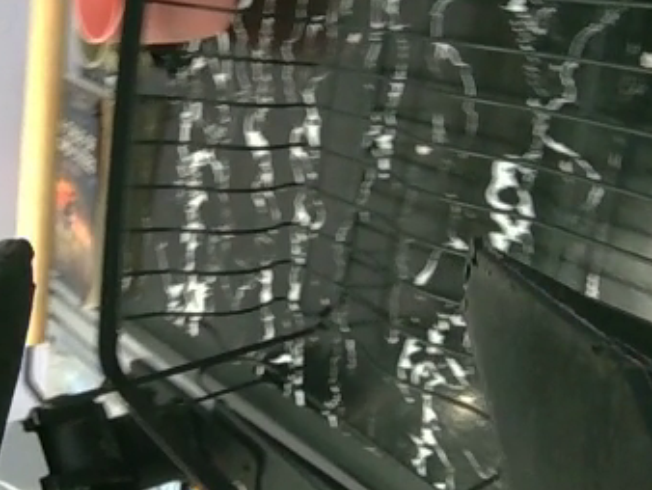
Q1. Using depth, how far is the spot at pixel [570, 76] from the spot at pixel [361, 193] in centimetres? Number only.
A1. 15.5

Q2. Could you tell me how far apart the spot at pixel [357, 400] and the spot at pixel [41, 143] really are in centimetres? Number only.
A2. 26.0

Q3. Can you tell how far the spot at pixel [357, 400] is from the camera in centimetres? Number only.
A3. 50.6

